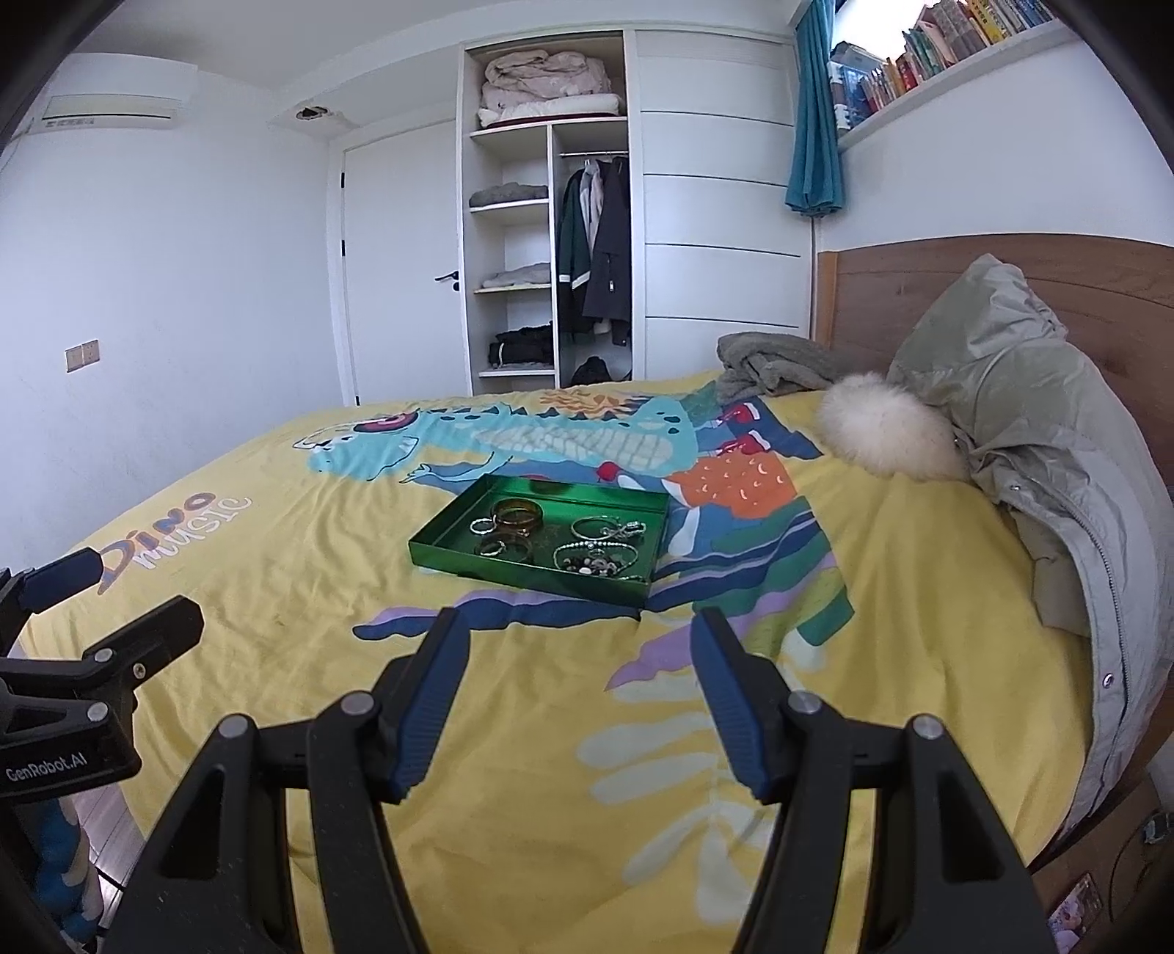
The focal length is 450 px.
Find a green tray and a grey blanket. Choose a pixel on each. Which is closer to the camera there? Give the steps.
Green tray: pixel (434, 551), depth ≈ 53.3 cm
Grey blanket: pixel (760, 362), depth ≈ 94.4 cm
Compare the depths: 53.3 < 94.4
Closer to the camera: green tray
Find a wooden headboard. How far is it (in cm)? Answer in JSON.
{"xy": [870, 299], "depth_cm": 99.2}
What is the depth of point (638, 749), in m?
0.305
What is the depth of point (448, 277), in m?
2.229
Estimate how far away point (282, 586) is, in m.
0.492
